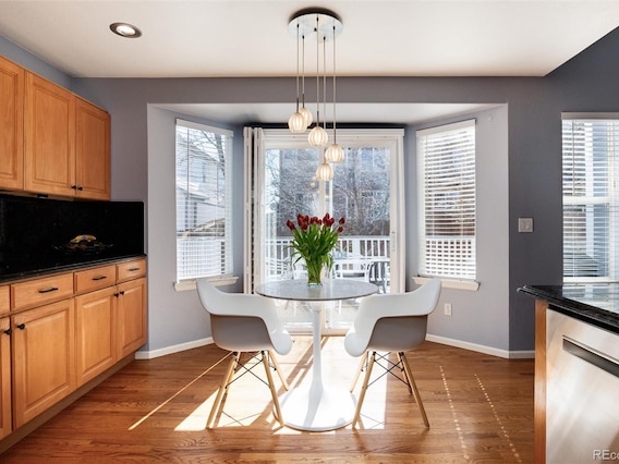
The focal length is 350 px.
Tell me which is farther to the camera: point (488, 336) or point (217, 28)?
point (488, 336)

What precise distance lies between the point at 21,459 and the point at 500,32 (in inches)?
149

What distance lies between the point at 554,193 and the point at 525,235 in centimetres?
45

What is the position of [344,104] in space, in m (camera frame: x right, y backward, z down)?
(0.32, -3.12, -1.14)

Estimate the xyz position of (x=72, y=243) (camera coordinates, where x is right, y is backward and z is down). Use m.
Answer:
(-1.90, -2.86, 0.09)

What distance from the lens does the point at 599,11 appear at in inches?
83.6

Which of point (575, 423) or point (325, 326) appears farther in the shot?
point (325, 326)

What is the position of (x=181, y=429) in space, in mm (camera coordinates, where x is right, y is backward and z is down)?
(-738, -2043, 1142)

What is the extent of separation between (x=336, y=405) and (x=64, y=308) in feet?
5.84

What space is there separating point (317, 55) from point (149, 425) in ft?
9.09

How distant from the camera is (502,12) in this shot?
84.5 inches

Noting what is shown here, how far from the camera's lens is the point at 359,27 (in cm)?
233

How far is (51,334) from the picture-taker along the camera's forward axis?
2.07 metres

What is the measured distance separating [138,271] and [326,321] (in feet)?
6.11

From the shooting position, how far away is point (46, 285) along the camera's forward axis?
6.69 feet

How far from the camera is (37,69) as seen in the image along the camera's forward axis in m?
2.75

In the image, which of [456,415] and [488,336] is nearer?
[456,415]

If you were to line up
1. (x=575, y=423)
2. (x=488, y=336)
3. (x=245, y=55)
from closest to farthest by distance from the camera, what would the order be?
(x=575, y=423)
(x=245, y=55)
(x=488, y=336)

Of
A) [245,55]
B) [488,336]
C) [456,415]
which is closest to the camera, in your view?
[456,415]

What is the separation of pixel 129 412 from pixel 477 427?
6.98 feet

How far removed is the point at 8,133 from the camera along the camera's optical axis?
2.13m

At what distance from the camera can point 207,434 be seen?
6.55 feet

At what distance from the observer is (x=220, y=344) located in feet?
6.76
